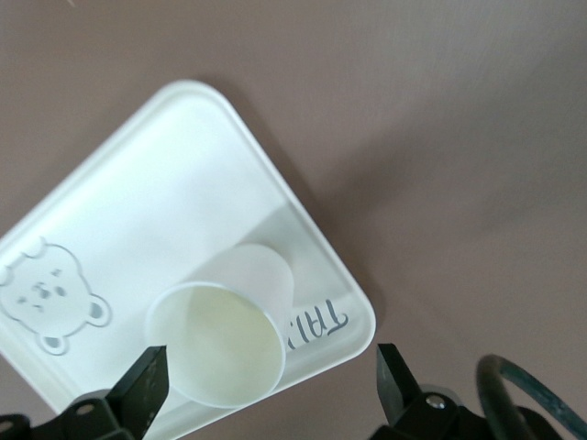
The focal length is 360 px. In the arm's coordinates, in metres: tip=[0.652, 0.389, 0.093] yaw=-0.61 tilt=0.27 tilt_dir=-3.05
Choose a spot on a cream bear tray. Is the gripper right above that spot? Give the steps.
Cream bear tray: at (182, 185)
Where the gripper would land: (280, 331)
Error right in the picture: about -0.086 m
Error up in the picture: about 0.059 m
Picture right, in the arm's axes = (cos(yaw), sin(yaw)) = (cos(-0.61), sin(-0.61)) = (0.820, -0.573)
Picture up, in the arm's axes = (-sin(yaw), cos(yaw)) = (0.573, 0.820)
Move = error right * picture right + error up * picture up = -0.086 * (0.820, -0.573) + 0.059 * (0.573, 0.820) = (-0.037, 0.098) m
New position = tip + move = (0.652, 0.389) + (-0.037, 0.098) = (0.615, 0.487) m
Distance to move = sqrt((-0.037)^2 + 0.098^2) = 0.105 m
Lined up (within 0.02 m)? 0.105 >= 0.02, so no
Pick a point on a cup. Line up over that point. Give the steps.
Cup: at (245, 283)
Where the gripper would land: (280, 331)
Error right in the picture: about -0.020 m
Error up in the picture: about 0.021 m
Picture right, in the arm's axes = (cos(yaw), sin(yaw)) = (cos(-0.61), sin(-0.61)) = (0.820, -0.573)
Picture up, in the arm's axes = (-sin(yaw), cos(yaw)) = (0.573, 0.820)
Move = error right * picture right + error up * picture up = -0.020 * (0.820, -0.573) + 0.021 * (0.573, 0.820) = (-0.004, 0.029) m
New position = tip + move = (0.652, 0.389) + (-0.004, 0.029) = (0.648, 0.418) m
Distance to move = sqrt((-0.004)^2 + 0.029^2) = 0.029 m
Lined up before the move (within 0.02 m)? 0.029 >= 0.02, so no
